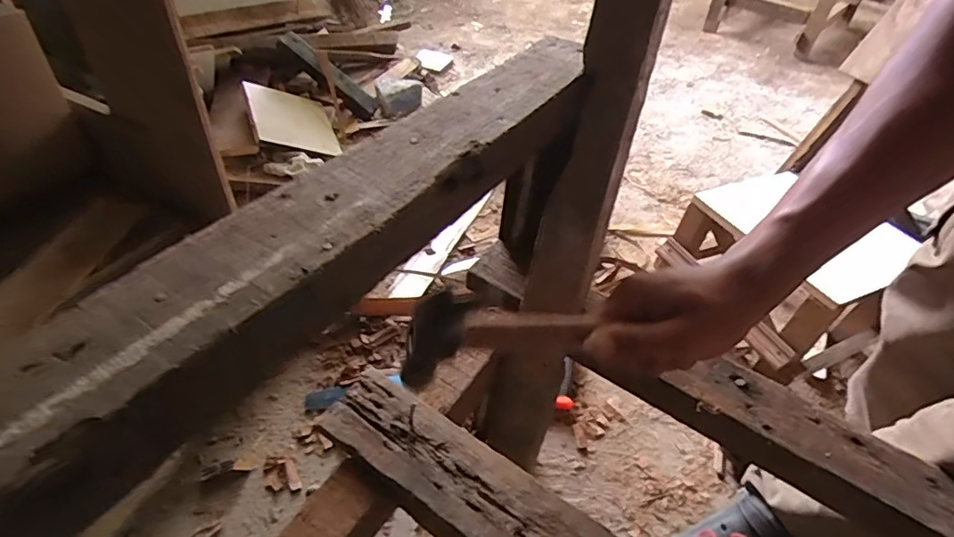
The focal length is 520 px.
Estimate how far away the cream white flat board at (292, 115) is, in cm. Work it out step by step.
Edge pixels: (242, 82), (341, 153)
Actual size ≈ 29.6 cm
Size in pixels = √((341 - 242)² + (153 - 82)²) = 122 px
Distance from the camera = focal length × actual size / size in pixels = 520 × 29.6 / 122 = 126.2 cm
